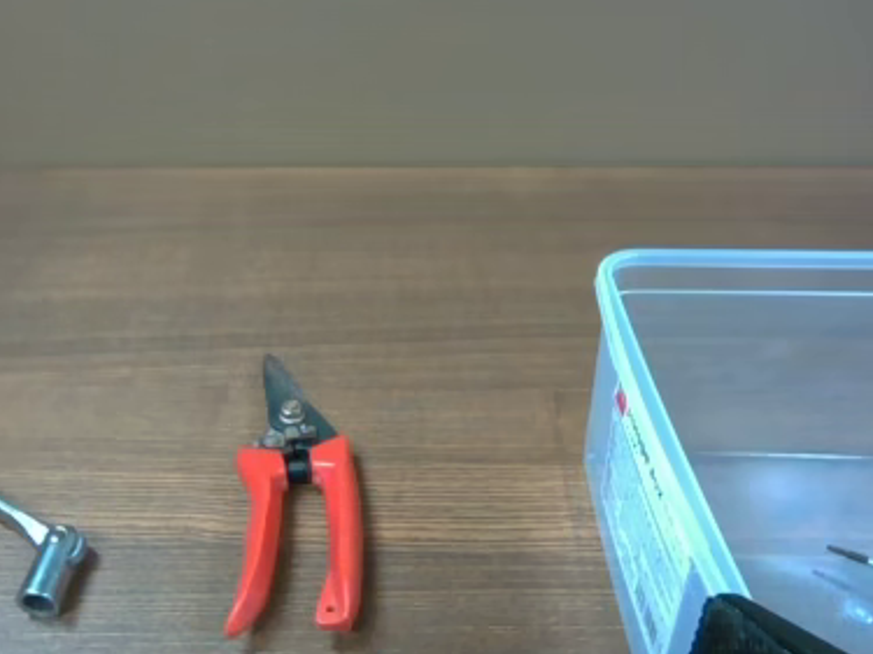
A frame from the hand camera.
In normalised coordinates running from -1 at the right edge to +1 at the left edge, is the container at 839,392's horizontal coordinate negative or positive?
(a) positive
(b) negative
b
If a person described the red pliers at 301,452 as being to the left of the printed label at 657,559 here, did they get it right?
(a) yes
(b) no
a
Suppose the printed label at 657,559 is slid to the right in the camera's view while the gripper stays still. Relative to the gripper, is the printed label at 657,559 moving toward it or away from it?
(a) away from it
(b) toward it
a
If detections are sorted by top-left-origin y in descending order, which comes first, the red pliers at 301,452 or the printed label at 657,559?
(a) the printed label
(b) the red pliers
a
If the centre marker had to be moved to sit on the container at 839,392, should the marker go left or right?
(a) right
(b) left
a
